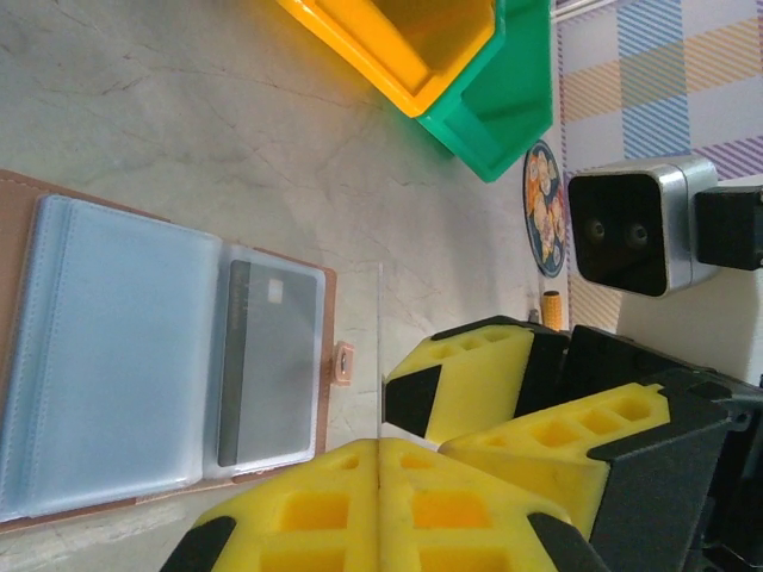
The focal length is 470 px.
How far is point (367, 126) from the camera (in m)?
0.30
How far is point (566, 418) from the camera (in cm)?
12.1
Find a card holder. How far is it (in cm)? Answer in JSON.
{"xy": [107, 404], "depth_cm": 15.1}
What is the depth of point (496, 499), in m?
0.07
